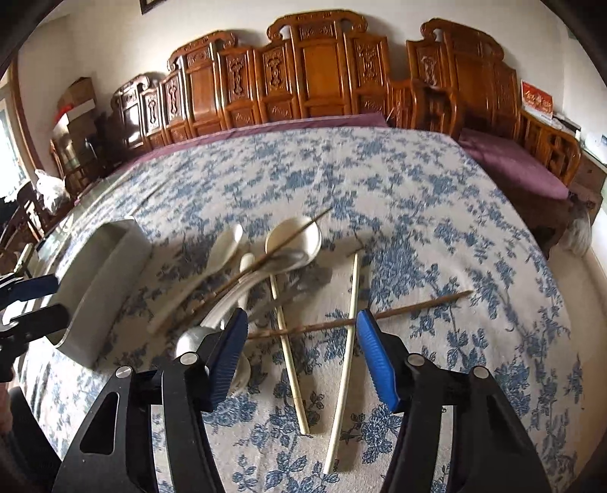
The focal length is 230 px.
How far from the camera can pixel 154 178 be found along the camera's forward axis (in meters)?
0.512

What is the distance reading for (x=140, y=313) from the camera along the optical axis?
0.707 feet

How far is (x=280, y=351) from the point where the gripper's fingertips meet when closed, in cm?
6.3

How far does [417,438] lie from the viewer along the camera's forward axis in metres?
0.043

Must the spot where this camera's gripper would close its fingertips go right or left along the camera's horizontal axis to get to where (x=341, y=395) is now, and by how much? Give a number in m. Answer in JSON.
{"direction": "right", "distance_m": 0.027}

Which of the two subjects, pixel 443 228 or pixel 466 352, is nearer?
pixel 466 352

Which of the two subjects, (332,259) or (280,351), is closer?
(280,351)

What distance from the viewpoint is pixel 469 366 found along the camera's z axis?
135 millimetres

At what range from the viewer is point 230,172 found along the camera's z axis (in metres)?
0.422

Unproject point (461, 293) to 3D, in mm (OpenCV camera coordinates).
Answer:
(151, 35, 182)

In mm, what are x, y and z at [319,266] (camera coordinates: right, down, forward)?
(17, 10, 230)

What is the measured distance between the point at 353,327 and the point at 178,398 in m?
0.149

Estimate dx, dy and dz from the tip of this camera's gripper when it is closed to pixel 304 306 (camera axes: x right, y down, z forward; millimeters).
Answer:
(1, 8, 72)

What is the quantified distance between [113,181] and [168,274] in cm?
73.0

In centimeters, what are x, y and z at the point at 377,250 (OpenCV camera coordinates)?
(7.8, -0.6, 23.4)

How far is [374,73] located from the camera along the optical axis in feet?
2.808

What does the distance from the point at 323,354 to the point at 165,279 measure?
20.3 cm

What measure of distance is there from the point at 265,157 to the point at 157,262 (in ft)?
0.984

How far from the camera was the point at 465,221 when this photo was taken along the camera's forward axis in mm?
247

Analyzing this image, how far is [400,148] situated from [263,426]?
500 millimetres

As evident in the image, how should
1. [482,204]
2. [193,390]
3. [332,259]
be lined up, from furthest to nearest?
[482,204]
[332,259]
[193,390]

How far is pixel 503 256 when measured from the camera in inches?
7.86

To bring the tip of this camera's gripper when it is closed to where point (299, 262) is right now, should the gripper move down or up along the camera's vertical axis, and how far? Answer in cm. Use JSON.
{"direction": "up", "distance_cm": 3.0}

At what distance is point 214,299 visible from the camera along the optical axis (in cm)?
21.6

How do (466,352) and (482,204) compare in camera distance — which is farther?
(482,204)

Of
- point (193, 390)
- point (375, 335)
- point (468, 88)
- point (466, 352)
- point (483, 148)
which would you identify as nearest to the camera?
point (193, 390)

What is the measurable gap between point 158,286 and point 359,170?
1.121 ft
